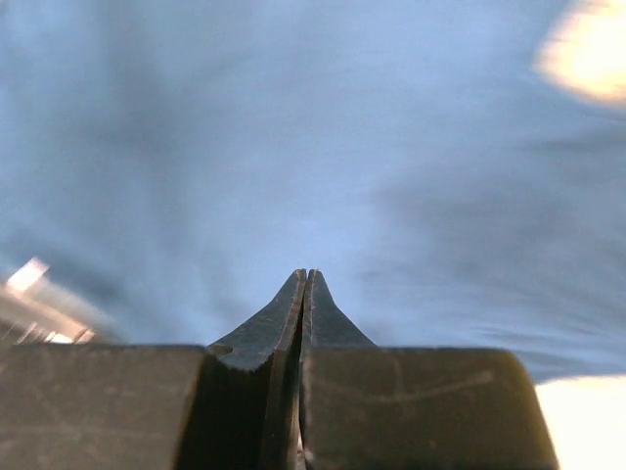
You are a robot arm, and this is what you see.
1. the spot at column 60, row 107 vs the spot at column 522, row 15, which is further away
The spot at column 60, row 107.
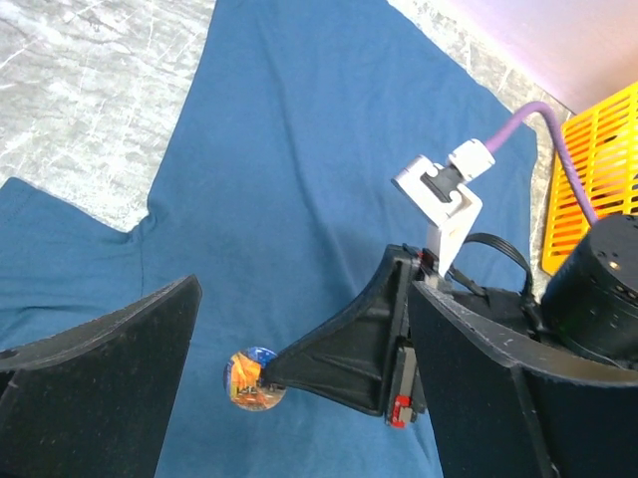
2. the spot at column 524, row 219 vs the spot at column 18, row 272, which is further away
The spot at column 524, row 219.
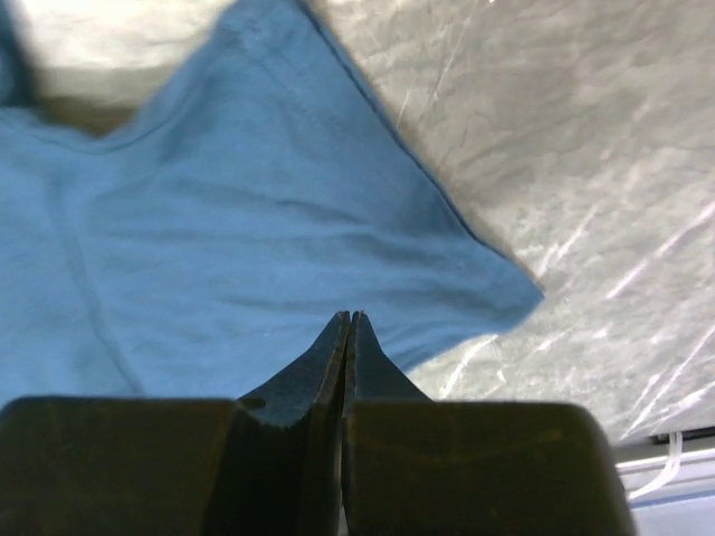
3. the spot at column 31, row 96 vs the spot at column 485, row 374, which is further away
The spot at column 485, row 374.
